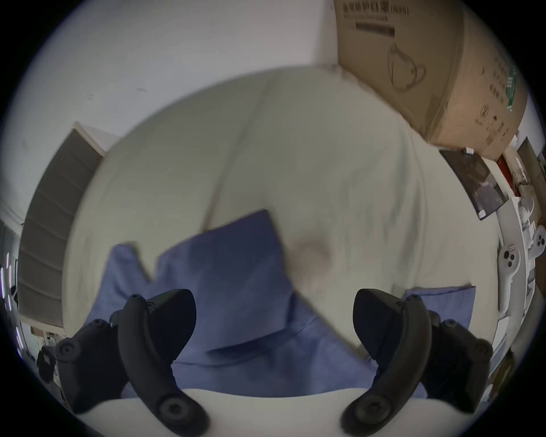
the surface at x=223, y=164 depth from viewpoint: 23.4 cm
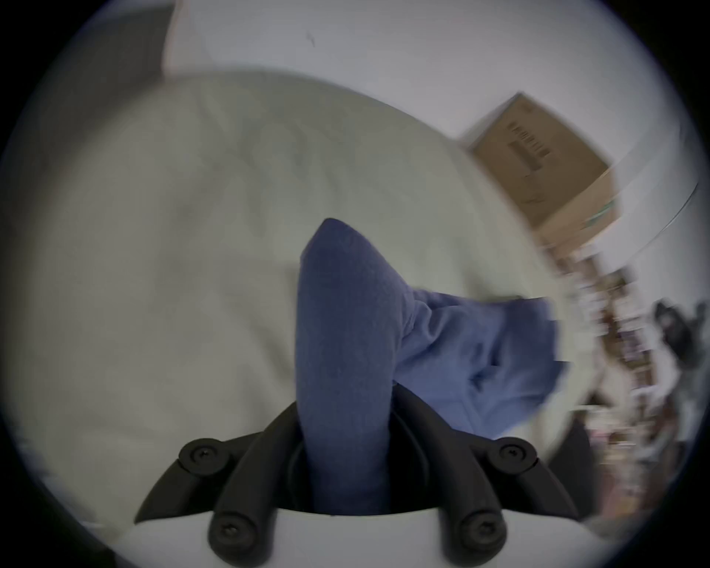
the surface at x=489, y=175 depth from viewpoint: 41.4 cm
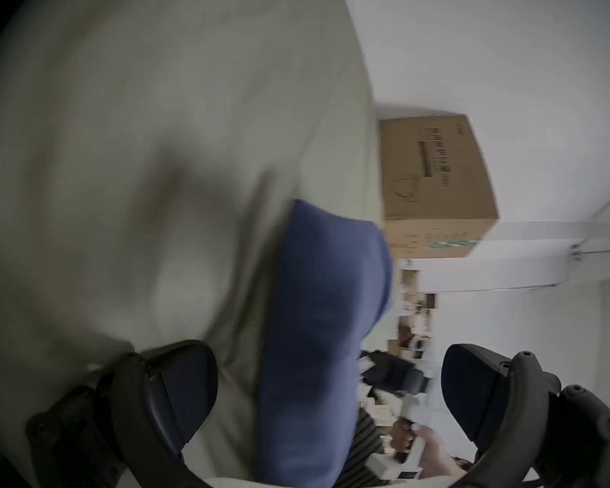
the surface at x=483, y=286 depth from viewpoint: 239.4 cm
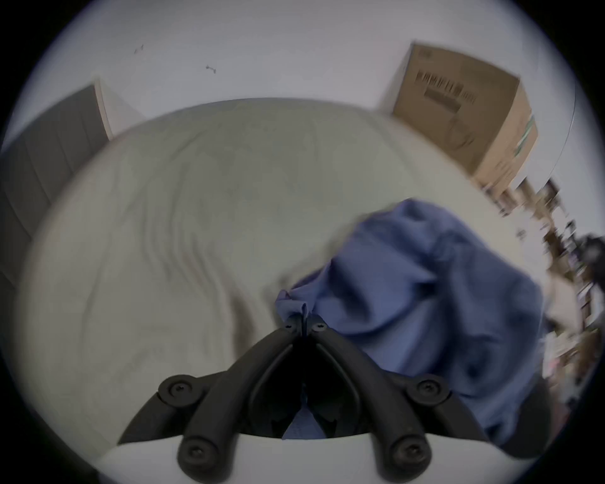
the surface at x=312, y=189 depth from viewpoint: 24.2 cm
